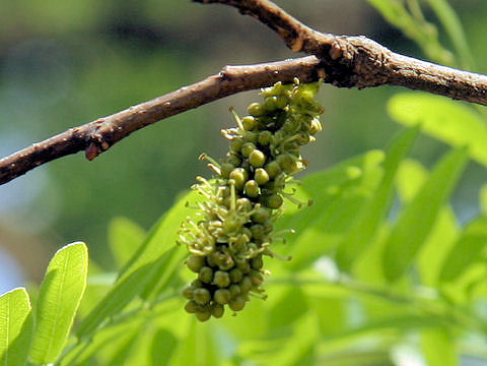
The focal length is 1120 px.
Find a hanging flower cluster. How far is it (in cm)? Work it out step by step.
Location: (248, 198)
Edges: (199, 318), (296, 78)
Apparent size = sqrt((296 - 199)**2 + (318 - 78)**2) = 259 px
Physical size ~ 3.8 cm
Distance = focal length * physical size / apparent size = 1120 * 3.8 / 259 = 16.4 cm
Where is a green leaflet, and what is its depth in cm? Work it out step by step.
Location: (144, 265)
Edges: (83, 337), (198, 197)
Apparent size = sqrt((198 - 83)**2 + (337 - 197)**2) = 181 px
Physical size ~ 2.9 cm
Distance = focal length * physical size / apparent size = 1120 * 2.9 / 181 = 17.9 cm
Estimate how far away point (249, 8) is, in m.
0.146
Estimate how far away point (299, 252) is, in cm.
21.4
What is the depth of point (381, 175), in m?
0.206
